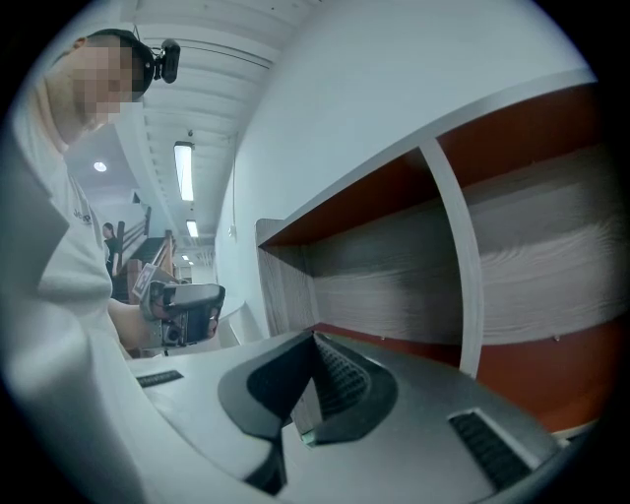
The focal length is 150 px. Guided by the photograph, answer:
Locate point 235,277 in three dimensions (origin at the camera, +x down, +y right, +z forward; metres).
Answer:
(0.239, -0.758, 1.313)

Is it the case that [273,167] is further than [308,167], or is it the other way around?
[273,167]

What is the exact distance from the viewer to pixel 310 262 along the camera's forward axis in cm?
36.9

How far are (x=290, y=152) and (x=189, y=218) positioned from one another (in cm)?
404.1

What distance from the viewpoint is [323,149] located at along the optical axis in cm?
33.7

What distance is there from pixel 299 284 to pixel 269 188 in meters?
0.462

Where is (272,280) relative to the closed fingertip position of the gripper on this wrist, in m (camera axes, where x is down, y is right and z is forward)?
(0.010, -0.090, 0.219)

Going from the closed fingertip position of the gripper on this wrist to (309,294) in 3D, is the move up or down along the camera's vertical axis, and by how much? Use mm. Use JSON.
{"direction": "down", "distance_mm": 52}

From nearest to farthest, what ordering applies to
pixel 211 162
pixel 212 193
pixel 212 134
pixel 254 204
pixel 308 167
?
pixel 308 167 → pixel 254 204 → pixel 212 134 → pixel 211 162 → pixel 212 193

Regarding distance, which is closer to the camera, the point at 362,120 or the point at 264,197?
the point at 362,120

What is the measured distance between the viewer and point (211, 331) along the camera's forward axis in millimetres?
207

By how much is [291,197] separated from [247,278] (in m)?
0.729

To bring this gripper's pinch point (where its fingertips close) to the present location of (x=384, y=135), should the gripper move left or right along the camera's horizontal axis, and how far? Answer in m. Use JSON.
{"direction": "right", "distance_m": 0.132}

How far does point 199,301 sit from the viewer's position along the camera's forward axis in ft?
0.606

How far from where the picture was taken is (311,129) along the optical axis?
1.202 feet

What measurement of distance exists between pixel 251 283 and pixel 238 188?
0.805 meters

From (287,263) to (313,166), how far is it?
0.265m

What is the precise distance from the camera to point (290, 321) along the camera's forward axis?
12.70 inches

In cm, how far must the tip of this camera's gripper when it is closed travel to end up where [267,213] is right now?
60.1

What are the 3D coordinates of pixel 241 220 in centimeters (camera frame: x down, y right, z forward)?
(-23.0, -54.4, 102.5)

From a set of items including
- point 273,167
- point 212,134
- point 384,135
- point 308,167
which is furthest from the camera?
point 212,134

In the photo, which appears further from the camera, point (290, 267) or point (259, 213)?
point (259, 213)

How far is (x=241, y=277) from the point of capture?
3.653 feet

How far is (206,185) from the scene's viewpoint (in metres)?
2.199

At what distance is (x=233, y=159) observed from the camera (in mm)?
1390

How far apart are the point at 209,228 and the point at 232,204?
3.481 meters

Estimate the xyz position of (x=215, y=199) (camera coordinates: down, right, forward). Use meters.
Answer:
(-1.107, -2.098, 2.685)
